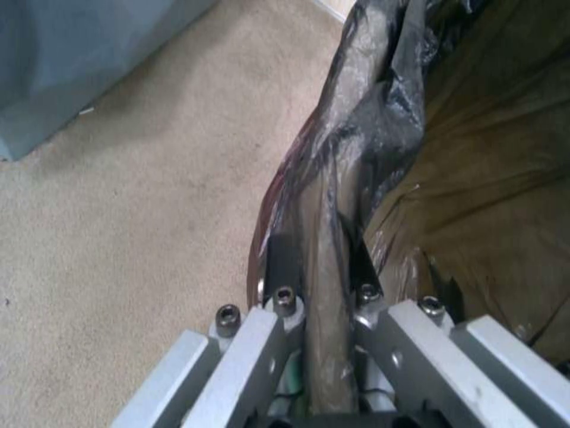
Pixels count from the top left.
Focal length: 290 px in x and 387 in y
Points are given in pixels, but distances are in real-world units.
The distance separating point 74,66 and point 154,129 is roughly 6.5 inches.
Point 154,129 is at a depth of 17.9 inches.
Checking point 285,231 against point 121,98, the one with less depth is point 285,231.
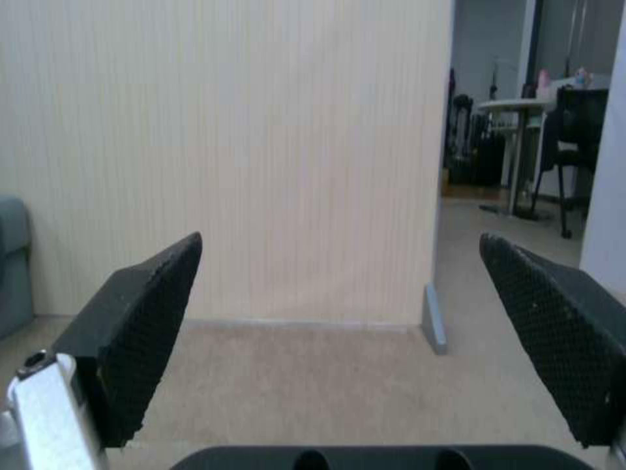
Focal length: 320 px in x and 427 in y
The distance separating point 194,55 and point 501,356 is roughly 41.2 inches.
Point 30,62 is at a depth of 33.4 inches.
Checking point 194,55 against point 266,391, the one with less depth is point 266,391.
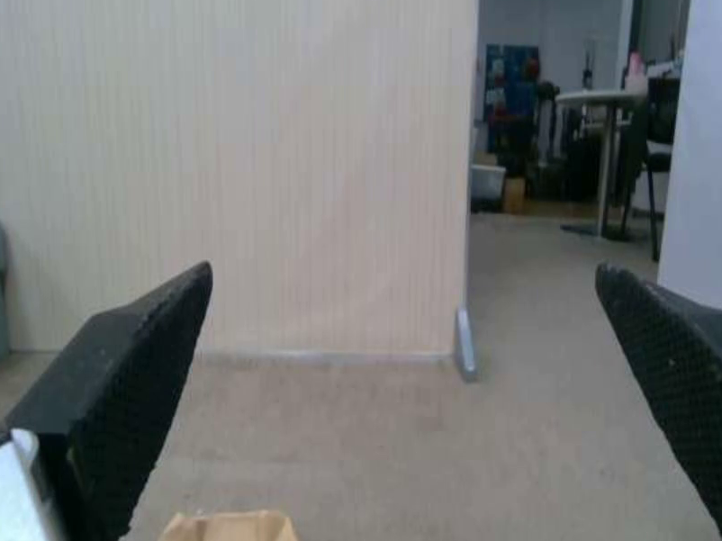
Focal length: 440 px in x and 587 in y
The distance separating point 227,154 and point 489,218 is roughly 113.1 inches.
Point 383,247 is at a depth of 46.4 inches.
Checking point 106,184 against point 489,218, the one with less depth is point 106,184.
